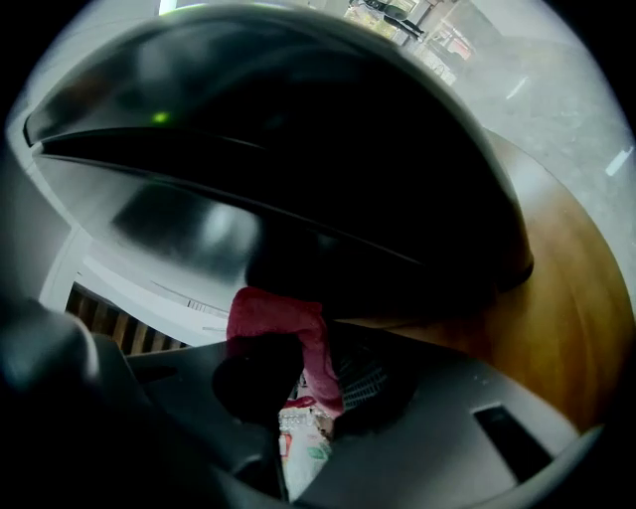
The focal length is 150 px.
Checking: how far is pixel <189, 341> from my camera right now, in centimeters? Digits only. 68.4
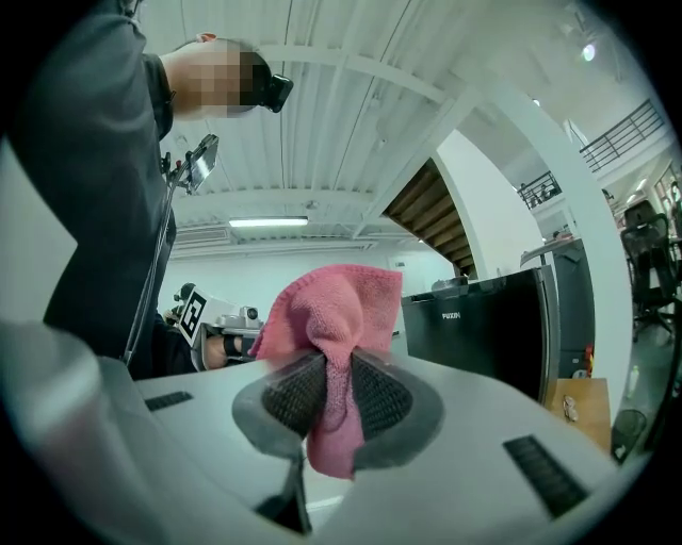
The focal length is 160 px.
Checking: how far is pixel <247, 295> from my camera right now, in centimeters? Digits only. 314.1
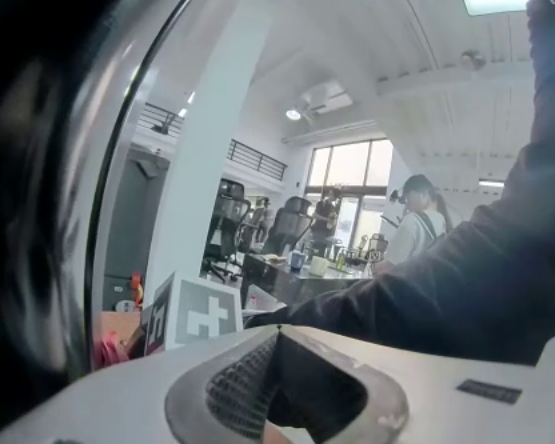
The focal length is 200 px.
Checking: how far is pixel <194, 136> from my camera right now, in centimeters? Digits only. 79.8
